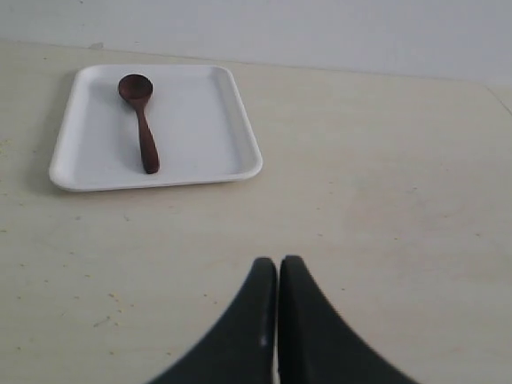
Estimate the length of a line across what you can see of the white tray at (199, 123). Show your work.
Real span ≈ 19.5 cm
Edge pixels: (61, 127), (250, 127)
Span in the image = 250 - 61 = 189 px
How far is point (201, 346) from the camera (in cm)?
7.5
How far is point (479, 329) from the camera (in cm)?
32.2
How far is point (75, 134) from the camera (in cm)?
45.9
